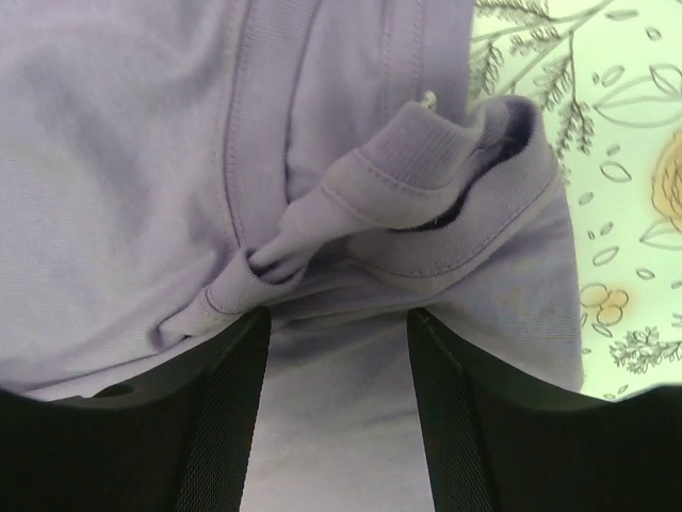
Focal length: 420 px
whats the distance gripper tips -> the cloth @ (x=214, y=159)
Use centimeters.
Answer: 6.8
